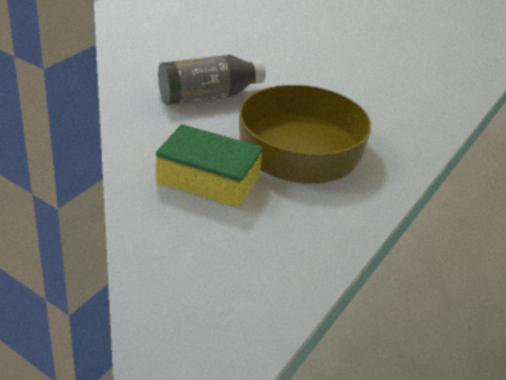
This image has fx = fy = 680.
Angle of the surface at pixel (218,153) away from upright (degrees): 90
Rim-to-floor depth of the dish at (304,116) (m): 0.039
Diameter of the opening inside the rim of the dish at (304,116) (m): 0.144
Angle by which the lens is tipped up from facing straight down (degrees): 52
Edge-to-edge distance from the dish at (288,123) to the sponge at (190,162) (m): 0.005
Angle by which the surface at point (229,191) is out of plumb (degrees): 0
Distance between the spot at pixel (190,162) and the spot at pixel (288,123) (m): 0.188
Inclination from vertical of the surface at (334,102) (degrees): 3
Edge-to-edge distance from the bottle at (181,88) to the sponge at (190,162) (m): 0.088
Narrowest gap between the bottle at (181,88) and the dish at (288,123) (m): 0.043
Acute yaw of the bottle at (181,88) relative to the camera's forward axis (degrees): 64
